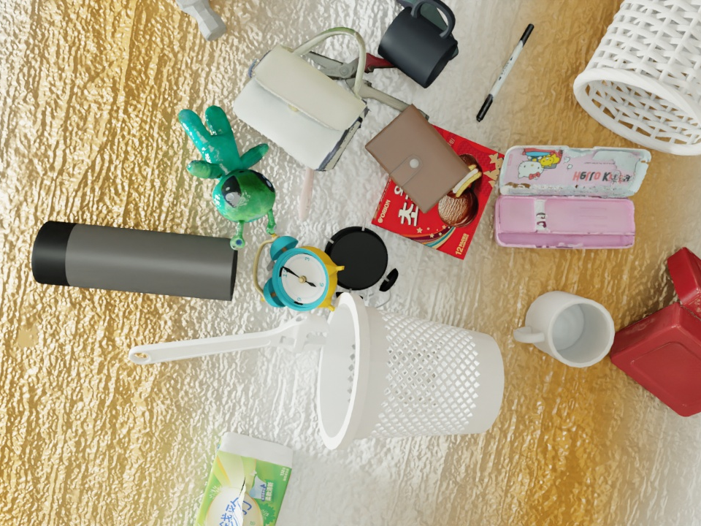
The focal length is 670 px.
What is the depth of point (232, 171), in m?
0.831
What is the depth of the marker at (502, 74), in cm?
92.3
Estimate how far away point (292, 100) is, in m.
0.814
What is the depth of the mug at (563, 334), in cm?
92.1
